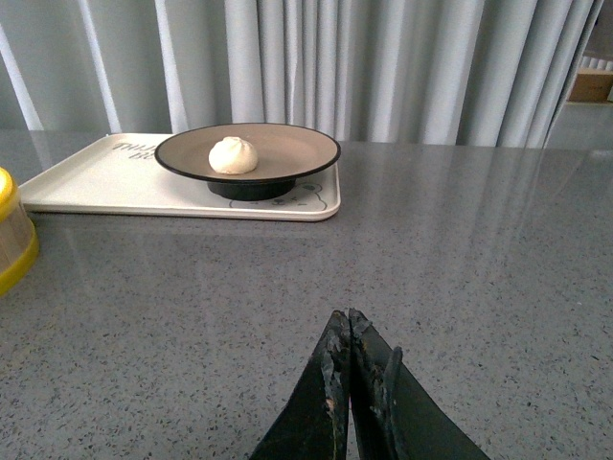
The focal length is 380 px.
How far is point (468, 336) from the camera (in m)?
0.277
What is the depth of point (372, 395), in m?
0.072
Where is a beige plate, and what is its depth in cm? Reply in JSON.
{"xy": [292, 152], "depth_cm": 53.7}
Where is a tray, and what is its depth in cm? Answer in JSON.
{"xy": [116, 176], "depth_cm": 52.1}
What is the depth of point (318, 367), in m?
0.075
